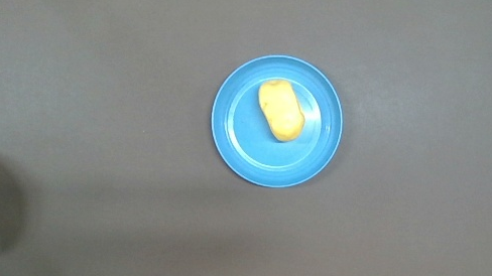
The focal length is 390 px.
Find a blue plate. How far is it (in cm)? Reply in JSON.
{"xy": [269, 162], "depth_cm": 61.5}
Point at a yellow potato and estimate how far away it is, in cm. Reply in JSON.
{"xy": [278, 101], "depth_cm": 57.7}
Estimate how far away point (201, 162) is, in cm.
61.5
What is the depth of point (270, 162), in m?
0.61
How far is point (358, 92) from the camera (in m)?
0.61
